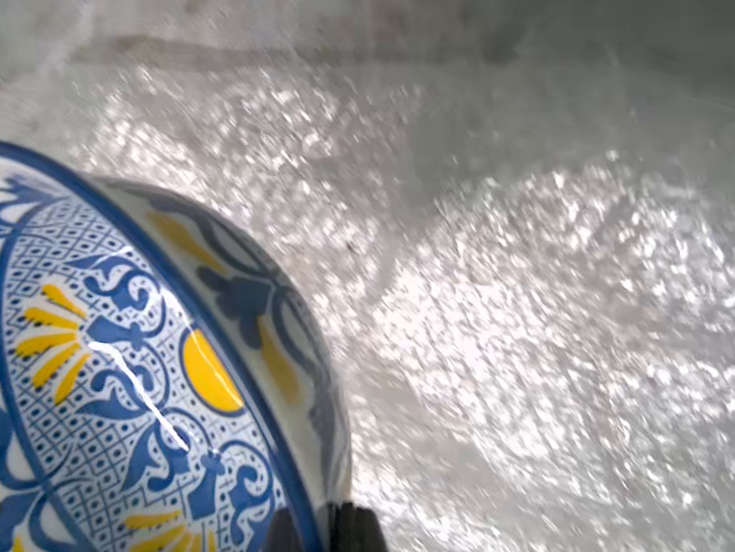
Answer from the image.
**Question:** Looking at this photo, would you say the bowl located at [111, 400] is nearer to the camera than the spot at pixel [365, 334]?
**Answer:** yes

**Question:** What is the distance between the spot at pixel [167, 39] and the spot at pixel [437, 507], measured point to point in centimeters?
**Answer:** 24.0

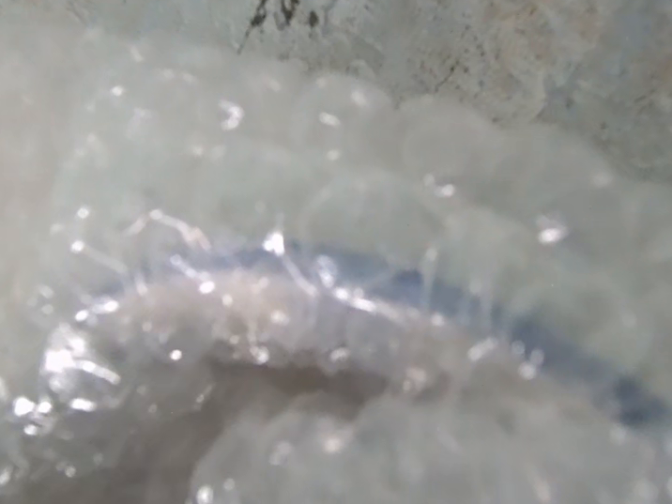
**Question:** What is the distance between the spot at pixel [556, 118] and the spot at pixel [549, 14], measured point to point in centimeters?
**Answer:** 1.4

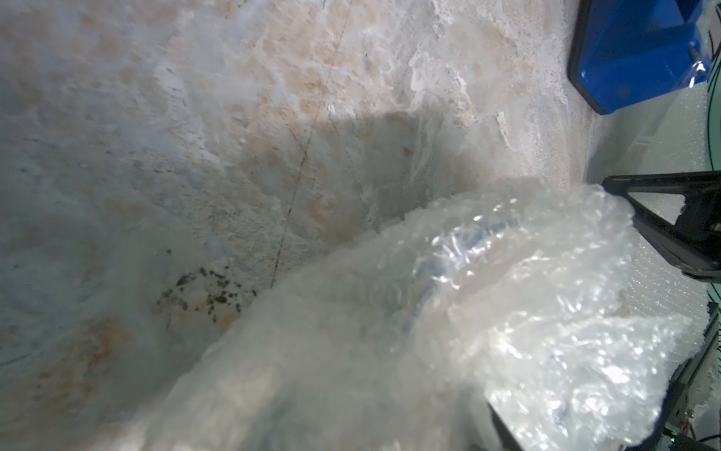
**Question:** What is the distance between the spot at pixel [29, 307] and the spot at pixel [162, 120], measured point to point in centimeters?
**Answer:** 6.2

